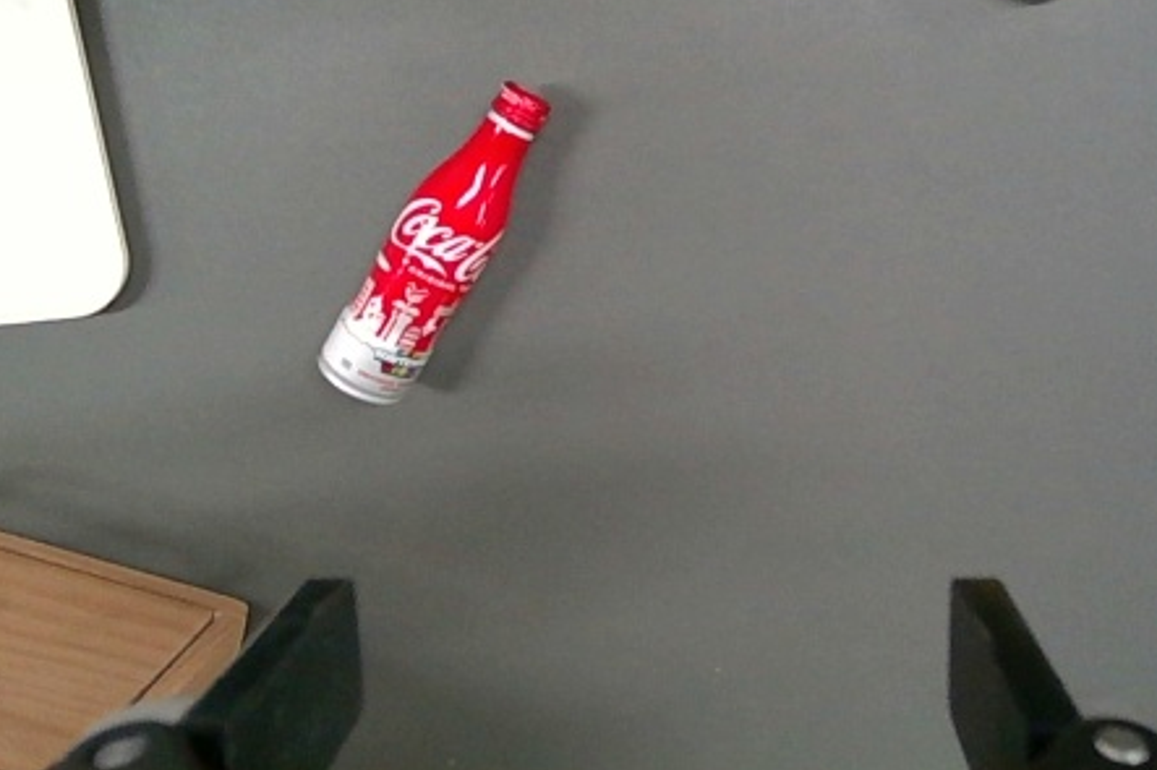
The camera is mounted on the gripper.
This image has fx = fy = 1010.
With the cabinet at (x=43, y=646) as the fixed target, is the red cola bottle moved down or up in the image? down
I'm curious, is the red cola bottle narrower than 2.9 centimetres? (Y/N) N
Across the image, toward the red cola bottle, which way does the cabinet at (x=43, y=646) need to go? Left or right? right
